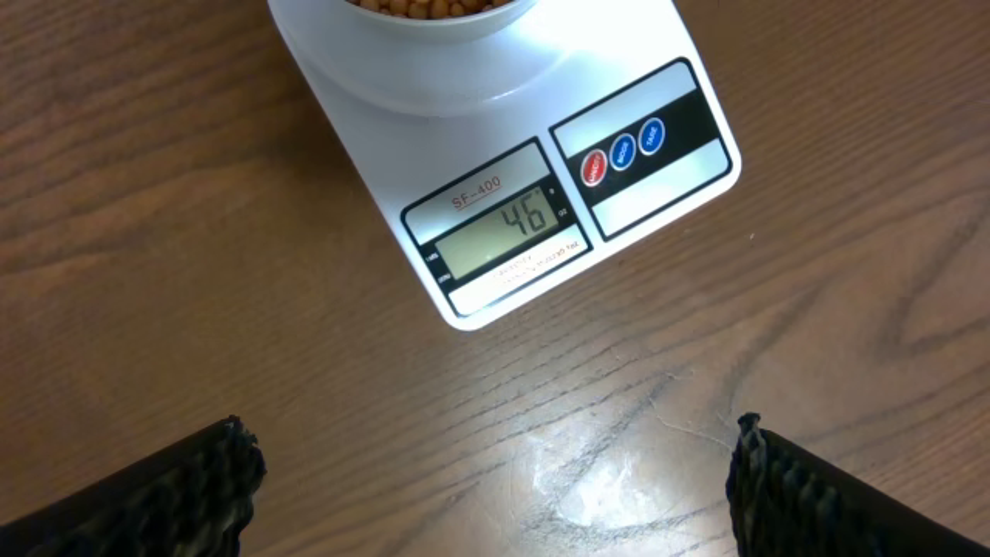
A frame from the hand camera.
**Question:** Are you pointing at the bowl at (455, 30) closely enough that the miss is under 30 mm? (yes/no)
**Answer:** no

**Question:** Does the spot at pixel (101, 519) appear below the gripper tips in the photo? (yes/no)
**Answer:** yes

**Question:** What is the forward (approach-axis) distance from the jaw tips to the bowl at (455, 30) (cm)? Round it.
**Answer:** 12 cm

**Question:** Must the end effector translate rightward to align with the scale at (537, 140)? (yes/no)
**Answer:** yes

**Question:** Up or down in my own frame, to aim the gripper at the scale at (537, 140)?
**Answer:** up

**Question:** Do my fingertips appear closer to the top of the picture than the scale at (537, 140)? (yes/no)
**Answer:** no

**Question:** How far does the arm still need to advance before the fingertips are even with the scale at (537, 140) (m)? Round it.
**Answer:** 0.15 m

